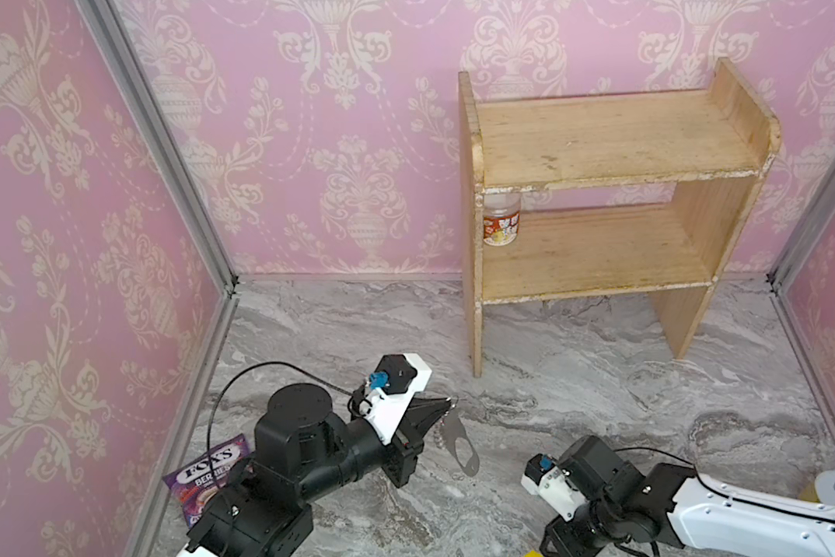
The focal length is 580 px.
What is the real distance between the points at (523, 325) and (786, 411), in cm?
49.8
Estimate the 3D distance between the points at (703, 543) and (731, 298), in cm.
74.2
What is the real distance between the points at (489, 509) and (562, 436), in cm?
18.5
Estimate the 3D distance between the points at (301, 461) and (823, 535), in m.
0.452
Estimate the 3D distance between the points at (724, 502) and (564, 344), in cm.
58.4
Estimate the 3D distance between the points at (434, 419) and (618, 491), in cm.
22.9
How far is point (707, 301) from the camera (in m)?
0.976
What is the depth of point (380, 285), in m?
1.231
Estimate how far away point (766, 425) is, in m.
1.005
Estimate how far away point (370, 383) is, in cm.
54.8
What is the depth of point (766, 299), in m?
1.210
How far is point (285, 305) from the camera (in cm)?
119.5
